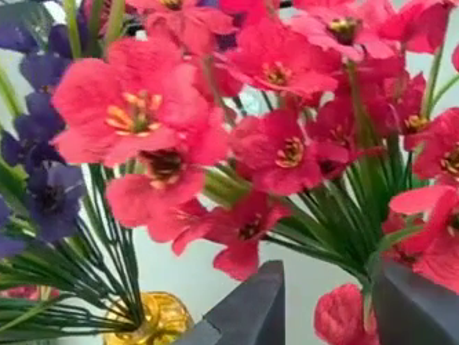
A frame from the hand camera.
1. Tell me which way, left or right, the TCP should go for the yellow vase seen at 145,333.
Left, as far as I can tell.
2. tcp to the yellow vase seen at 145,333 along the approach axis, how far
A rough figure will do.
Around 0.19 m to go.
